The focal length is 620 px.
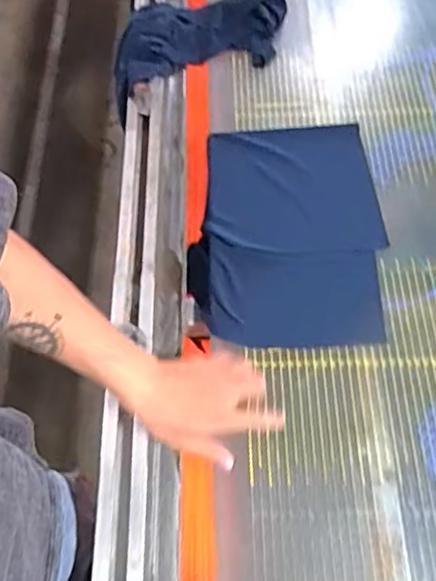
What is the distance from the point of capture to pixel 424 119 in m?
0.94

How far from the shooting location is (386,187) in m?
0.89

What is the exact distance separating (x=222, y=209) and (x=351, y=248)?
182mm

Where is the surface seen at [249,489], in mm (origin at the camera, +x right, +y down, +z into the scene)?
(34, 214, 669)

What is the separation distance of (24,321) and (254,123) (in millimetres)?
559

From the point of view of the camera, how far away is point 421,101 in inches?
36.80

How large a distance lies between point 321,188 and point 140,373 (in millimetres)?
417

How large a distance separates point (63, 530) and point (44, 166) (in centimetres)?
154.8

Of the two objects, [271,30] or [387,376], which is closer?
[387,376]

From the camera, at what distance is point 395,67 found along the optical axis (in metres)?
0.95

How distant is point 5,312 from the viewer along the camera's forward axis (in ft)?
1.53

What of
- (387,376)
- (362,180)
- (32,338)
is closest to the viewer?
(32,338)

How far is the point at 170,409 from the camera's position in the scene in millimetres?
612

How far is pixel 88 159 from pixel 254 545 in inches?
57.73

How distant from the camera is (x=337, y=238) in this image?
0.81m

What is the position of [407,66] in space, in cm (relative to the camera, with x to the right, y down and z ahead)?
(29.5, -35.1, 95.8)

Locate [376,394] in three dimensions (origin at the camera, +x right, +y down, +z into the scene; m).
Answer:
(0.183, 0.120, 0.717)

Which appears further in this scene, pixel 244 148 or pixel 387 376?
pixel 244 148

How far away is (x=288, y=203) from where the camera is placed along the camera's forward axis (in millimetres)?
856

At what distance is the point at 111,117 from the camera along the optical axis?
187.6cm

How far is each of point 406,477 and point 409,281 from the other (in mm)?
244

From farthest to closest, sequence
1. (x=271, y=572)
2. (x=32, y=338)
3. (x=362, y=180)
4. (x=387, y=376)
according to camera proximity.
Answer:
1. (x=362, y=180)
2. (x=387, y=376)
3. (x=271, y=572)
4. (x=32, y=338)

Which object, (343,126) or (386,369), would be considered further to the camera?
(343,126)
